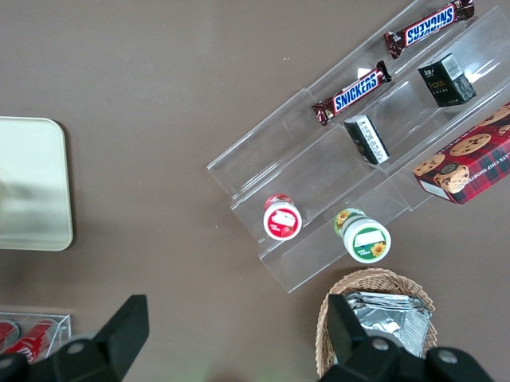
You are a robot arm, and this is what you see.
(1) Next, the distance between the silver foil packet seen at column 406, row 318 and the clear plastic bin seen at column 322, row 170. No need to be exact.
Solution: 12 inches
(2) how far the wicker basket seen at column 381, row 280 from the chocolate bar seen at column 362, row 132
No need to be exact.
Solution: 13 inches
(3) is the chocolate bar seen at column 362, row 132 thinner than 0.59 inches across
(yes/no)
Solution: No
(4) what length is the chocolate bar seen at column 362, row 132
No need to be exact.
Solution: 3 inches
